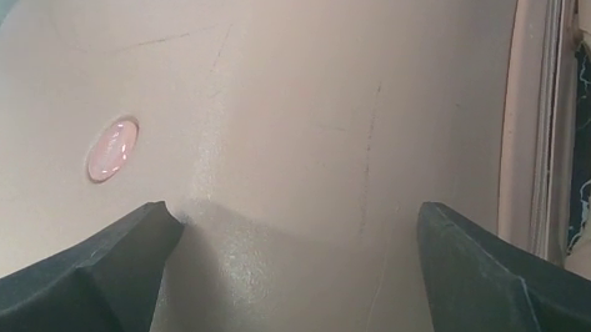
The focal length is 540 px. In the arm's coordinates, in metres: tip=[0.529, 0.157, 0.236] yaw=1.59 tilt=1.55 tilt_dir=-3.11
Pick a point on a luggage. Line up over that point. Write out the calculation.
Luggage: at (300, 6)
Where the gripper would land: (294, 213)
Offset right in the image ≈ 0.010 m
Offset up in the image ≈ 0.070 m
Image right, in the arm's axes = (cos(yaw), sin(yaw)) = (cos(1.59), sin(1.59)) = (-0.019, 1.000)
Image up, in the arm's axes = (-sin(yaw), cos(yaw)) = (-1.000, -0.019)
Move = offset right × image right + offset up × image up = 0.010 × (-0.019, 1.000) + 0.070 × (-1.000, -0.019) = (-0.070, 0.009) m
Target = tip + move = (0.529, 0.157) + (-0.070, 0.009) = (0.459, 0.166) m
Distance to move = √((-0.070)² + 0.009²) = 0.071 m
Lined up already (within 0.02 m)? 0.071 ≥ 0.02, so no
